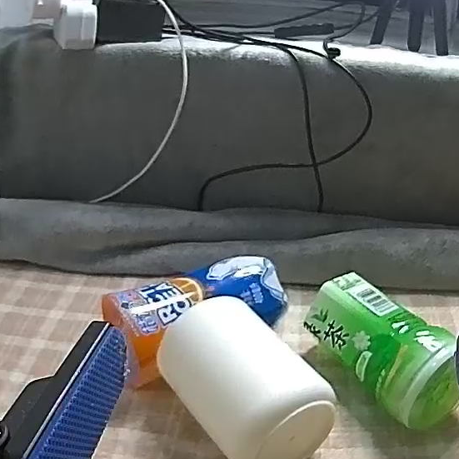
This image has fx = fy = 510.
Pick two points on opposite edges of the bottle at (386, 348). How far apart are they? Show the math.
Physical size ≈ 5.6 cm
Edge pixels: (358, 379), (418, 316)
Size in pixels = √((418 − 358)² + (379 − 316)²) = 87 px
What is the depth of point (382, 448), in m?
0.290
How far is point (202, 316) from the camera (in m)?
0.293
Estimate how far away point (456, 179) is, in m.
0.461
